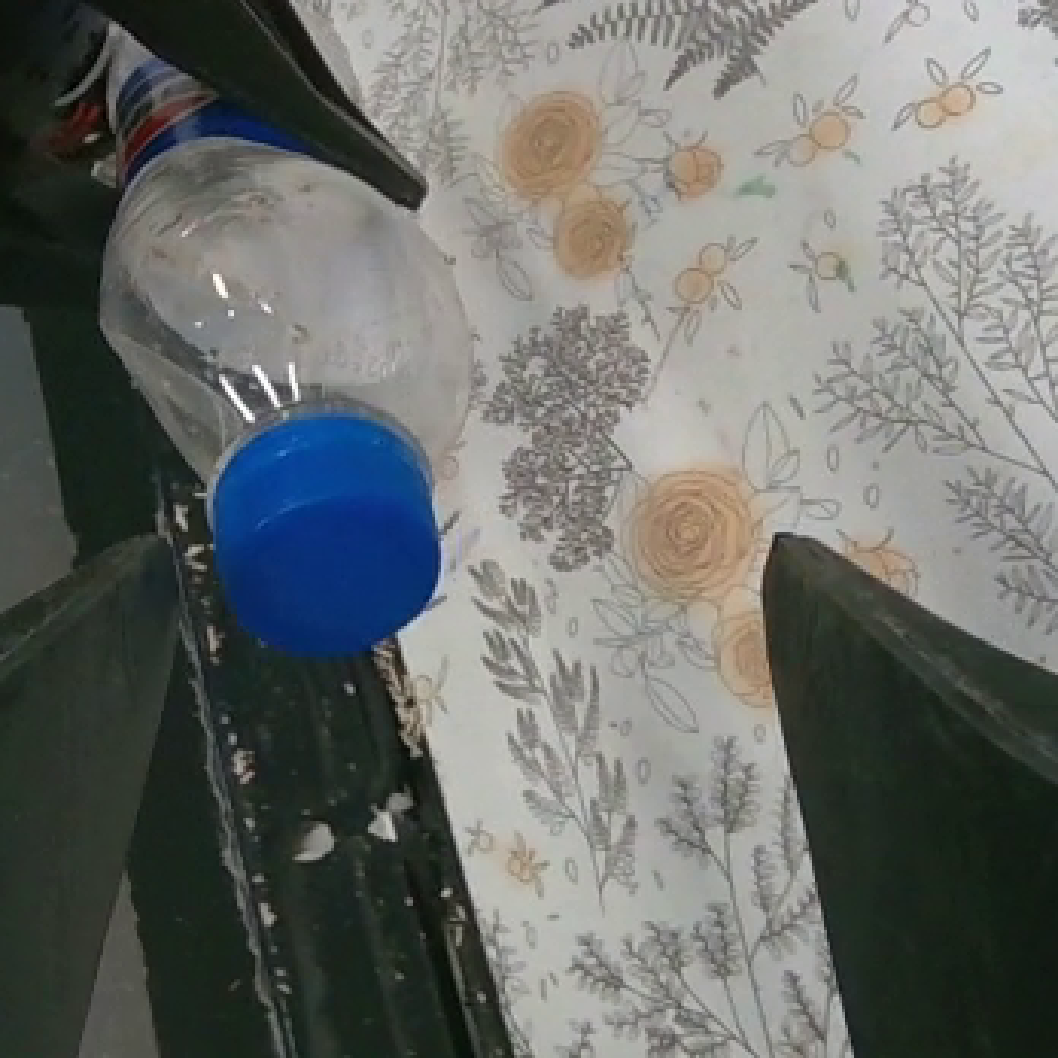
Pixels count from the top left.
If pixel rows were numbered from the bottom of the photo upward, which of the blue cap near <320, 503> or the bottle near <281, 305> would sit on a lower-numbered row? the blue cap
Suppose the left side of the image were blacked out. Would the bottle near <281, 305> be hidden? yes
Which of the bottle near <281, 305> or the blue cap near <320, 503> has the larger y coordinate if y increases upward in the image? the bottle
Which side edge, left or right, could the blue cap near <320, 503> reach with the shorter sideways trip? left
